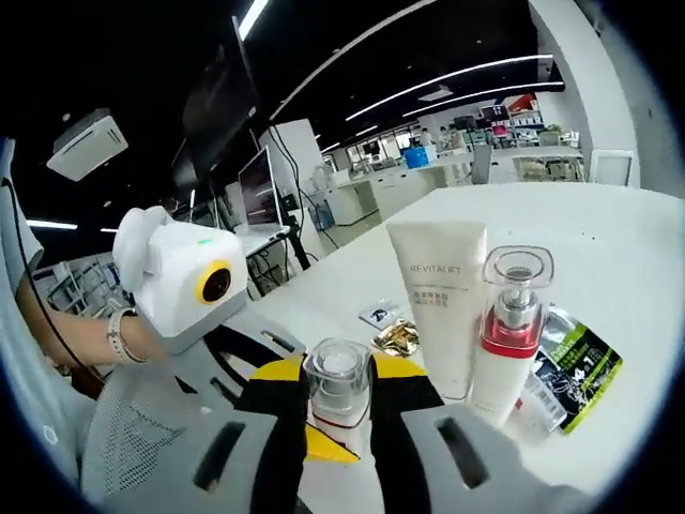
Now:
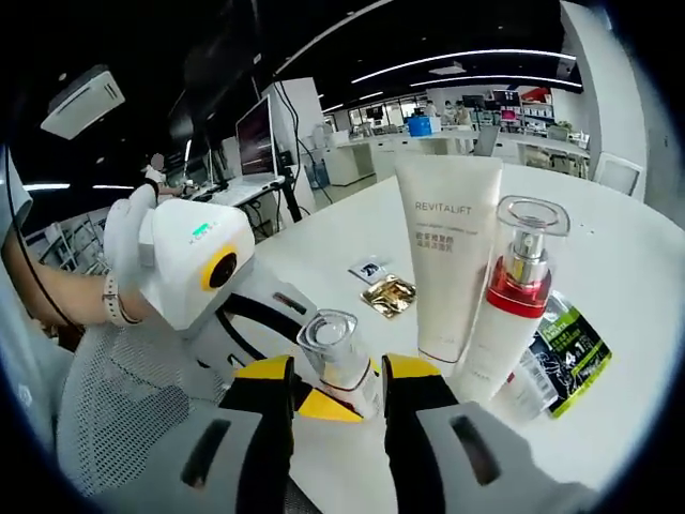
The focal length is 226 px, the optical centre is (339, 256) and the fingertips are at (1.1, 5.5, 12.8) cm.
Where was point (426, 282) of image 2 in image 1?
[428, 333]
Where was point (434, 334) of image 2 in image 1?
[440, 376]
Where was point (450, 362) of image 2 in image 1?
[457, 399]
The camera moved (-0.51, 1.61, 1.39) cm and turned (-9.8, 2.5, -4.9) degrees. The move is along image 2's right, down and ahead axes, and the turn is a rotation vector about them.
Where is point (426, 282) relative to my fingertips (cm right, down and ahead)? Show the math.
In image 1: (428, 333)
Lens distortion: too large to triangulate
Depth: about 13.3 cm
Right of the camera: about 5.4 cm
Down from the camera: about 1.6 cm
Offset = (right, down, depth) - fingertips = (5.4, 1.6, 13.3) - (1.1, 5.5, 12.8) = (4.3, -3.9, 0.5) cm
Between the fingers? no
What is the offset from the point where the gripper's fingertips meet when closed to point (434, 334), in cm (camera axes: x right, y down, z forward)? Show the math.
In image 1: (440, 376)
Lens distortion: too large to triangulate
Depth: about 14.9 cm
Right of the camera: about 6.9 cm
Down from the camera: about 5.7 cm
Offset = (right, down, depth) - fingertips = (6.9, 5.7, 14.9) - (1.1, 5.5, 12.8) = (5.8, 0.2, 2.1) cm
Between the fingers? no
